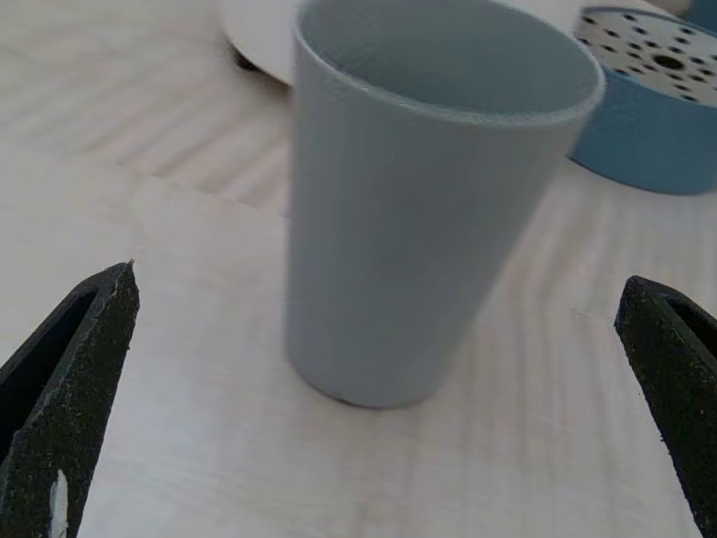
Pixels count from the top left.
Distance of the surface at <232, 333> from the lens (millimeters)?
241 millimeters

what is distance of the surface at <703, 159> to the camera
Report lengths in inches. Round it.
14 inches

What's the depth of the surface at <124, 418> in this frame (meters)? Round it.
0.21 meters

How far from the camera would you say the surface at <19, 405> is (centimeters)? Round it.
9 centimeters

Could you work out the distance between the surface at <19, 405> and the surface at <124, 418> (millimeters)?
122 millimeters

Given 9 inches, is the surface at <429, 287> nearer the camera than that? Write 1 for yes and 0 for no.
1

